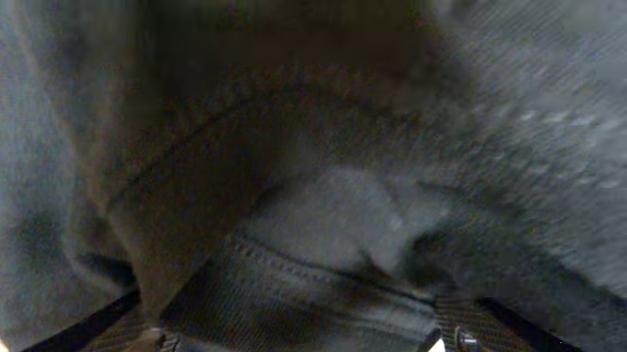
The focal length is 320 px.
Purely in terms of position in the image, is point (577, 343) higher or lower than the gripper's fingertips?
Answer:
lower
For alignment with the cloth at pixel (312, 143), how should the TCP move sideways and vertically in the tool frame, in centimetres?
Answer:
right by 0.0, up by 4.4
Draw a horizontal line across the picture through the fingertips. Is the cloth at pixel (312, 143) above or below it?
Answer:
above
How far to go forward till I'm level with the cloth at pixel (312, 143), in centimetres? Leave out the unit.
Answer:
0.7
